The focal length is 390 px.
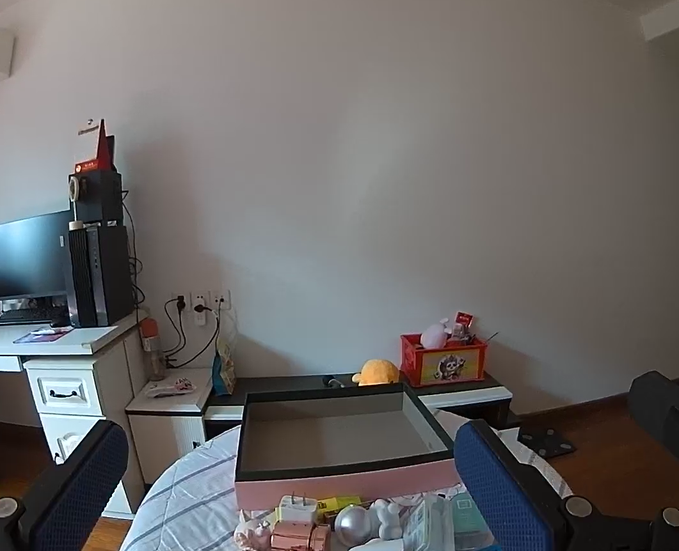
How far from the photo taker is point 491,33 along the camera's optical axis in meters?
1.655

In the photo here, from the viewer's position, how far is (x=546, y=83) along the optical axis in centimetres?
171.7

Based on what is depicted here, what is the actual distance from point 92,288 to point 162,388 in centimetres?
45.3

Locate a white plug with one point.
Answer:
[297,509]

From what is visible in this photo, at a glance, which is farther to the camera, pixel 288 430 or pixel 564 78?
pixel 564 78

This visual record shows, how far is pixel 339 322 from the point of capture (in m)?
1.682

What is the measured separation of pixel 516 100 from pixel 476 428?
6.691 ft

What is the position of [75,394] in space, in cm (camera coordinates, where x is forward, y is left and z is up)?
(103.4, 85.3, -37.8)

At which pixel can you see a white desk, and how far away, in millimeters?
(41,351), 1002 millimeters

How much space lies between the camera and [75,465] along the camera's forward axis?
0.231ft

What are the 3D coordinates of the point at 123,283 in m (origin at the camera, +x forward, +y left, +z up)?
(1.393, 0.846, -0.020)

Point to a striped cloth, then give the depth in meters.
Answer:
[194, 534], 0.351 meters

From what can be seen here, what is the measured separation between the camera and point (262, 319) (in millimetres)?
1638

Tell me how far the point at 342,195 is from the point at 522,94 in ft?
3.641

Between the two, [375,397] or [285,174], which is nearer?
[375,397]

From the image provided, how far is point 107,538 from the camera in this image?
1002 millimetres

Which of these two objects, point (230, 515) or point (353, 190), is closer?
point (230, 515)

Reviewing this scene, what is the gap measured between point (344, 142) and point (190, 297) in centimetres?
93.3

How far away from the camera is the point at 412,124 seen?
1.649 m

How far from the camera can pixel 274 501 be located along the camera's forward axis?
0.413m
